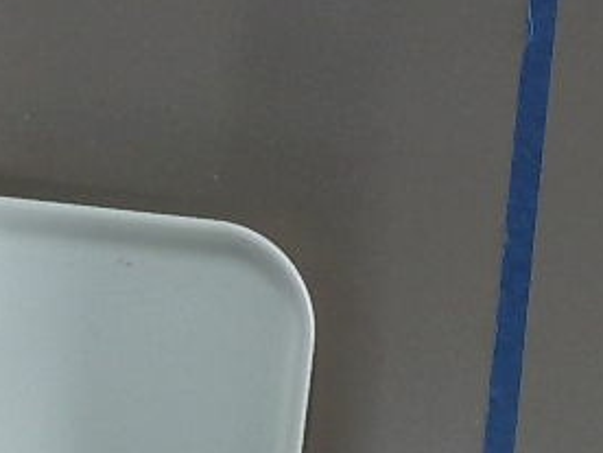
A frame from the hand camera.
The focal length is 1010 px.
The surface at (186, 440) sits 34.0 centimeters from the camera.
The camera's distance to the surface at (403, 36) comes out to 32.9 centimeters.
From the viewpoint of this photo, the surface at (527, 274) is 32.7 centimeters away.
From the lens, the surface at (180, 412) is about 34.0 centimeters away.
